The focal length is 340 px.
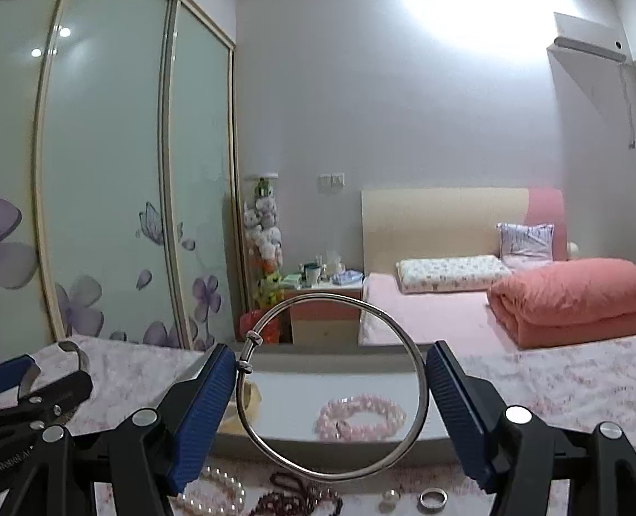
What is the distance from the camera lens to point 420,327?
1363mm

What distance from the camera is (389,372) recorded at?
1.409ft

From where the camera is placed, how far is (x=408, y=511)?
0.199m

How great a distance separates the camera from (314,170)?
2300mm

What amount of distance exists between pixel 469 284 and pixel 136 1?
2266 millimetres

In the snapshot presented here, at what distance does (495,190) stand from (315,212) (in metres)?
1.243

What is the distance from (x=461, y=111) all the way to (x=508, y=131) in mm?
371

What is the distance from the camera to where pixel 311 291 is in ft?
6.729

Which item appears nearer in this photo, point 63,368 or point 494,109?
point 63,368

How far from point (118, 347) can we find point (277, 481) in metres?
0.452

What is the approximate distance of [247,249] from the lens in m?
2.308

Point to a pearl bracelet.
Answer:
(213, 498)

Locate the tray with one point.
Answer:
[222, 440]

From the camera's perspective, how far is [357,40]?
211.4 centimetres

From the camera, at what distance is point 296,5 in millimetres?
2141

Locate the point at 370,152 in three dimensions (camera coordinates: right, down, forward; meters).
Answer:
(0.348, -0.710, 2.221)

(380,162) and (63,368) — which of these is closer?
(63,368)

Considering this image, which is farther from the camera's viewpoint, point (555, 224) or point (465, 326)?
point (555, 224)

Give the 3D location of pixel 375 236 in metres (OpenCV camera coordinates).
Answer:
(0.373, -0.140, 2.219)

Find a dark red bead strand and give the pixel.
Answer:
[294,501]

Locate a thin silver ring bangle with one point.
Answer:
(425, 387)
